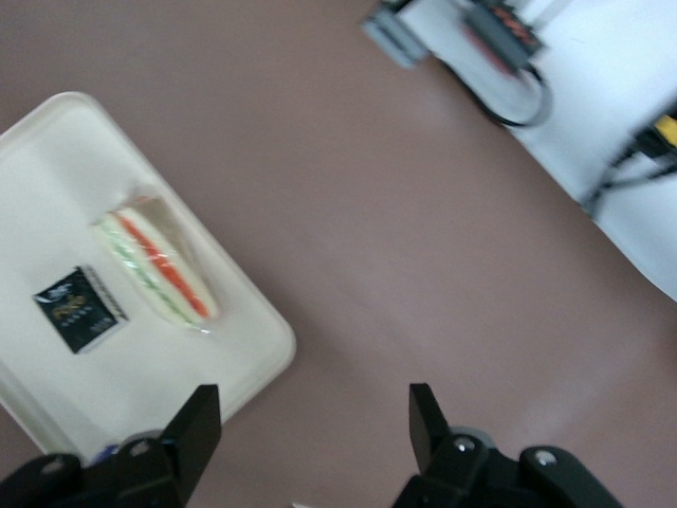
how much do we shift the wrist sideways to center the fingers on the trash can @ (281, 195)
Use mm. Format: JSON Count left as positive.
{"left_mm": null}
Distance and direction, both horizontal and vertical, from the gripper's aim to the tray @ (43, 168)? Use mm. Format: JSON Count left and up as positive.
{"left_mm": 314, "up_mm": 109}
